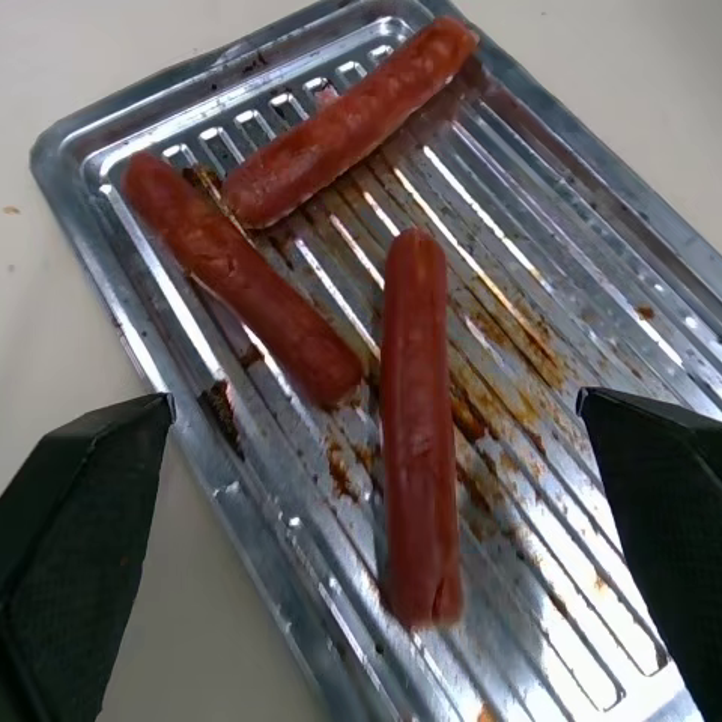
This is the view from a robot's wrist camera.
Taking its longest dimension, the sausage at <417, 436> measures about 10 centimetres.
The z-distance from the camera to the sausage at <417, 436> is 14 centimetres.
